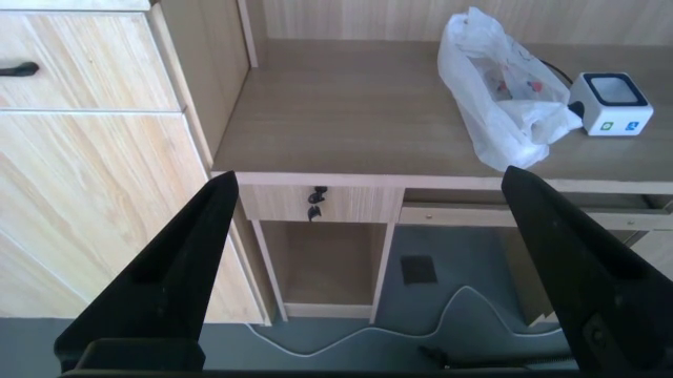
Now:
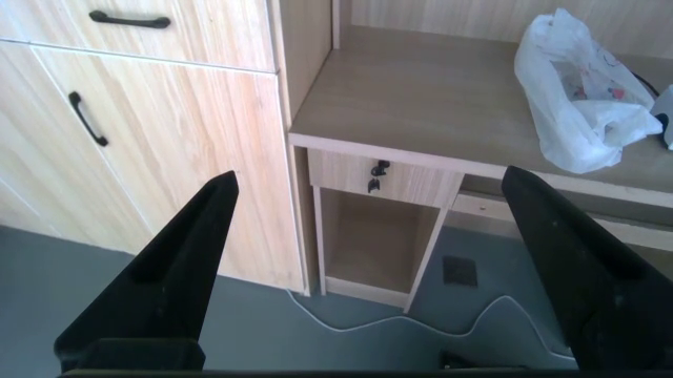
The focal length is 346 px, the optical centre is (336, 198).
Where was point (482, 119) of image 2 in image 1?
[414, 126]
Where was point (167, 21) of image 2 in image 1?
[35, 67]
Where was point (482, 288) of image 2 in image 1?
[441, 282]
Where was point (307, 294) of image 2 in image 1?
[268, 324]
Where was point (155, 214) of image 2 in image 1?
[76, 275]
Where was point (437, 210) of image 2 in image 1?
[385, 225]
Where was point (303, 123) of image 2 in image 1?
[226, 158]
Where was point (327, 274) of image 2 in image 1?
[285, 301]
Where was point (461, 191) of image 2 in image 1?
[404, 204]
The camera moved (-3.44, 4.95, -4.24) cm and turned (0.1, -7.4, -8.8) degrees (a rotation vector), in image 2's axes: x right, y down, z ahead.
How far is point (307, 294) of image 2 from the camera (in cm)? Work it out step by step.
Match in image 1: (268, 324)
Lens distortion: small
Corrected for the turn = (268, 324) rotated by (-0.1, 7.4, 8.8) degrees = (295, 314)
Disparity in y = 314 - 294 = 20 px
Pixels from centre = 314 - 198 = 116 px
Depth = (focal length · move down - pixels from centre · move ahead) / disparity = (346 · 4.95 - 116 · (-4.24)) / 20 = (1712.7 - (-491.84)) / 20 = 2204.54 / 20 = 110.2 cm
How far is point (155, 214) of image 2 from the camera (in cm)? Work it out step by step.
Match in image 1: (76, 275)
Lens distortion: small
Corrected for the turn = (76, 275) rotated by (-0.1, 7.4, 8.8) degrees = (132, 235)
Disparity in x = 132 - 155 = -23 px
Pixels from centre = 132 - 336 = -204 px
Depth = (focal length · move right - pixels from centre · move ahead) / disparity = (346 · (-3.44) - (-204) · (-4.24)) / (-23) = (-1190.24 - 864.96) / (-23) = -2055.2 / (-23) = 89.4 cm
